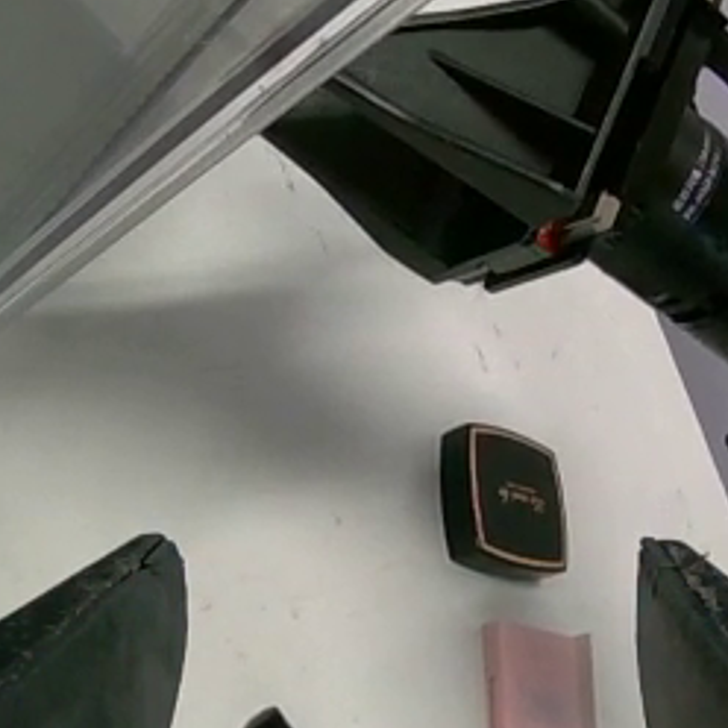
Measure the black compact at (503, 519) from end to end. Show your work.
True size ≈ 6.9 cm
Opposite edges: (503, 430), (503, 576)
Size in the image = 576 - 430 = 146 px
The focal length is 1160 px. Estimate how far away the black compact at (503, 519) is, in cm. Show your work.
Distance = focal length × true size / size in the image = 1160 × 6.9 / 146 = 54.8 cm
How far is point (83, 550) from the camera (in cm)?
38.4
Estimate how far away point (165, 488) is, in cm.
41.6
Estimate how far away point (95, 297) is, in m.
0.420
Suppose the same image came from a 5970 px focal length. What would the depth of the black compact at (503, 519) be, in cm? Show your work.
Distance = focal length × true size / size in the image = 5970 × 6.9 / 146 = 282.1 cm
